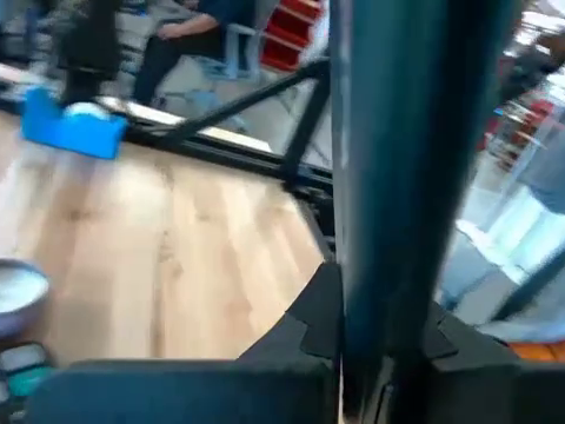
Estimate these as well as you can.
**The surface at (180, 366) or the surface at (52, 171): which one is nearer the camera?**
the surface at (180, 366)

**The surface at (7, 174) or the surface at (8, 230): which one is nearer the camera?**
the surface at (8, 230)

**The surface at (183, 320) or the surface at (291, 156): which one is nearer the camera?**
the surface at (183, 320)

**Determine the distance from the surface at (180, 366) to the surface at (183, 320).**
roughly 38.2 centimetres

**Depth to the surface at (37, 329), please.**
roughly 33.0 centimetres

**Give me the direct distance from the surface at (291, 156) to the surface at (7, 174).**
roughly 44.3 centimetres

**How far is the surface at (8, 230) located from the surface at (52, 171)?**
roughly 13.3 centimetres

